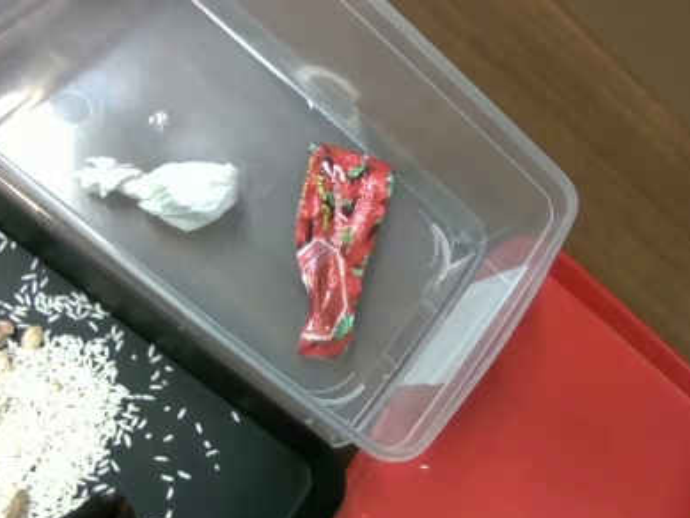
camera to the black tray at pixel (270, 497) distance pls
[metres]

0.319 m.

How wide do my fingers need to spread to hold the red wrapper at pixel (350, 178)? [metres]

0.042 m.

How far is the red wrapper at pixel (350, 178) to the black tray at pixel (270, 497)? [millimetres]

197 mm.

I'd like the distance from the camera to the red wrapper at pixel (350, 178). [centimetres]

36.4 cm.

